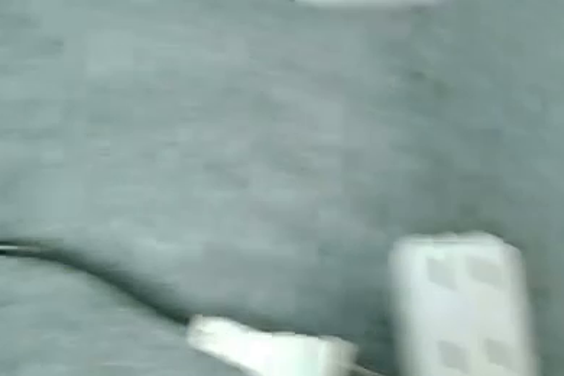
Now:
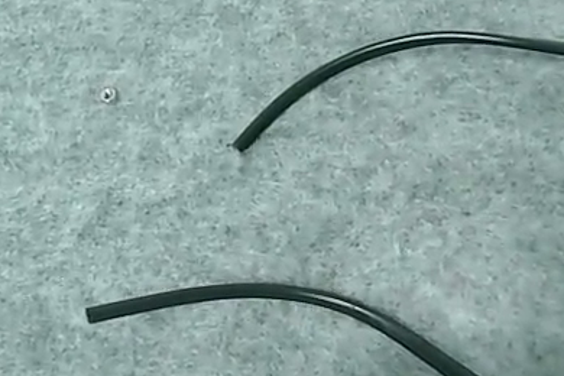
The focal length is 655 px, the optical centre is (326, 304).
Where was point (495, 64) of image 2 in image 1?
out of view
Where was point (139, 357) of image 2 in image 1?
out of view
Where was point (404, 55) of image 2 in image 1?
out of view
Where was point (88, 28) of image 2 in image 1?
out of view
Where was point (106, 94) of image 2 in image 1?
out of view
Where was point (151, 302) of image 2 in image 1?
out of view
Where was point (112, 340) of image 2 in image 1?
out of view
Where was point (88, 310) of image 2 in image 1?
out of view
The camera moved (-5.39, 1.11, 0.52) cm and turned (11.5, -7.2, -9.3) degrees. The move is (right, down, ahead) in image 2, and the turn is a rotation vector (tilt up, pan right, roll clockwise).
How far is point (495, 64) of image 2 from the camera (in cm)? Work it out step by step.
Match in image 1: out of view, so can't triangulate
Depth by eye ≈ 18.2 cm
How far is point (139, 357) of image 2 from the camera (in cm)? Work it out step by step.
Match in image 1: out of view, so can't triangulate
Depth by eye ≈ 16.8 cm
